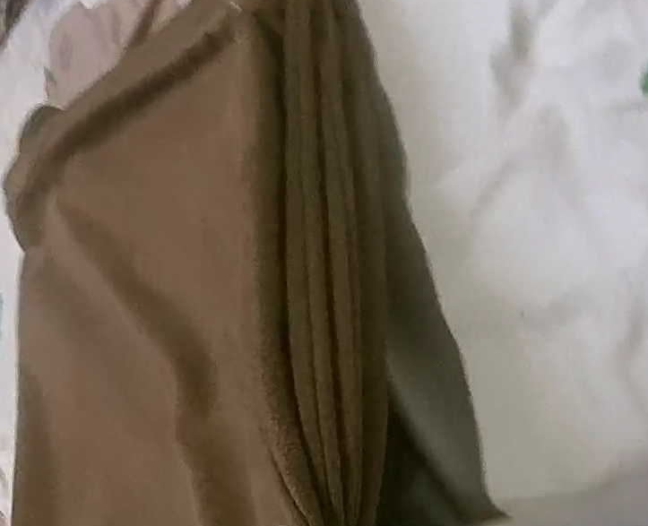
Is the point at (198, 176) nearer to the camera than the point at (3, 372), or the other way round? The point at (198, 176)
what is distance between the point at (573, 513) and the point at (250, 124) About 13.9 centimeters
How much distance separates the camera from the point at (250, 124)? About 18.7 centimeters
The point at (405, 197) is how far from the camera? About 22.1 centimeters
Is the point at (459, 439) less than 9 centimeters from the camera? True or false? False
Is the point at (573, 513) in excess of 7 centimeters from the lens? True or false? True
What is the Euclidean distance between the point at (459, 439) and the point at (198, 176)? About 12.2 centimeters
